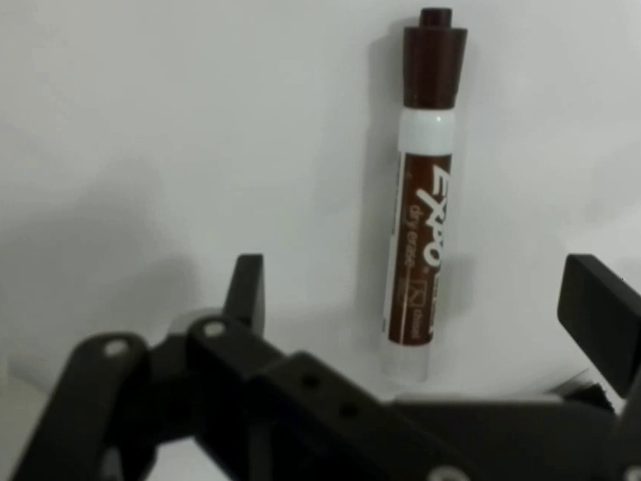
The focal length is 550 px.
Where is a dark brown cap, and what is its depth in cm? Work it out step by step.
Pixel: (434, 42)
Edge pixels: (433, 108), (435, 7)
Apparent span = sqrt((435 - 433)**2 + (108 - 7)**2) = 101 px
Real span ~ 2.9 cm
Depth = focal length * real span / apparent span = 550 * 2.9 / 101 = 15.8 cm
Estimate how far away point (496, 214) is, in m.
0.190
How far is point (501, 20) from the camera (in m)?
0.171
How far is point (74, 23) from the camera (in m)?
0.171
